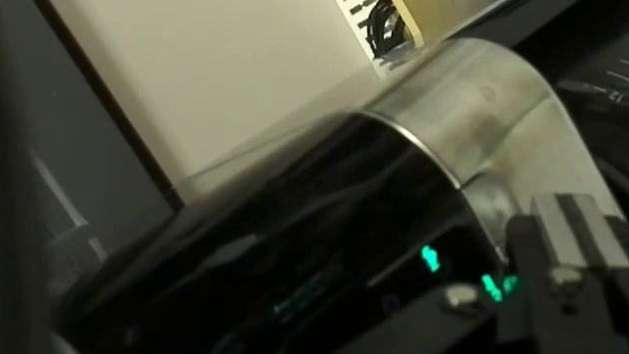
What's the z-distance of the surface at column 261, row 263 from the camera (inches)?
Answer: The depth is 6.3 inches.
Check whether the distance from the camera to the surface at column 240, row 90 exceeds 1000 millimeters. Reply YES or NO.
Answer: NO
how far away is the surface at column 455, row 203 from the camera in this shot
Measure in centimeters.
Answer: 16.9 centimeters from the camera.
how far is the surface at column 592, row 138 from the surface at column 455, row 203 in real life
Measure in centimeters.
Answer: Somewhere around 11.5 centimeters.
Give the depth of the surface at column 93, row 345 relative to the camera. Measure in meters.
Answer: About 0.150 meters.
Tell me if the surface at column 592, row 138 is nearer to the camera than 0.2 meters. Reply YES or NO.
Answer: NO
